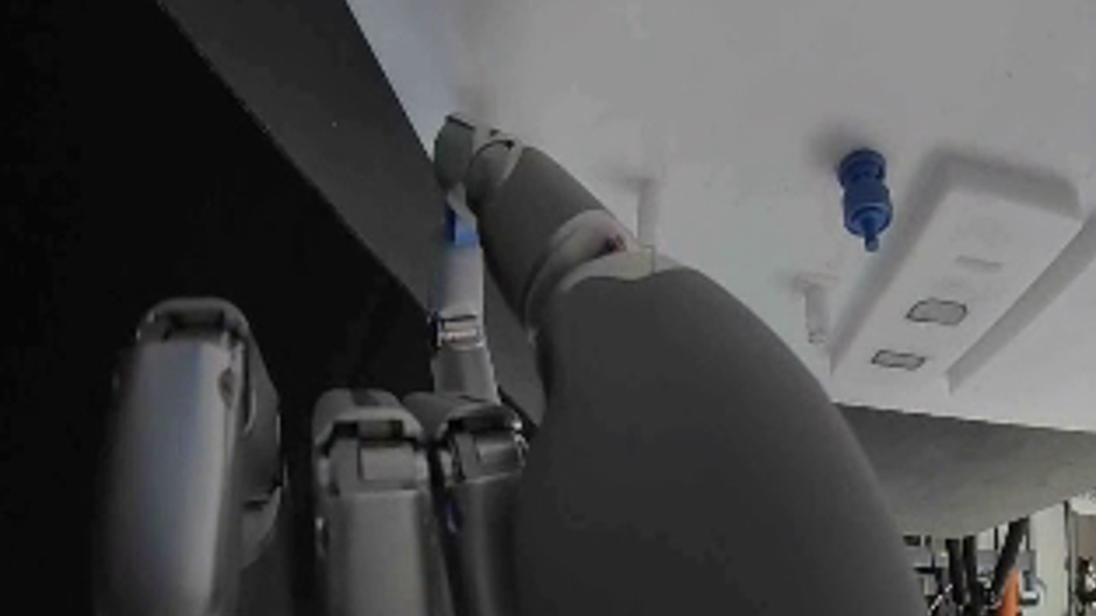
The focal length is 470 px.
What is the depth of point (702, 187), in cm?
13.9
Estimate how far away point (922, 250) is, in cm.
11.9
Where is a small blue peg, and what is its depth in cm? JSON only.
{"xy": [863, 190], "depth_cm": 10.7}
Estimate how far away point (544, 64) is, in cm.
11.5
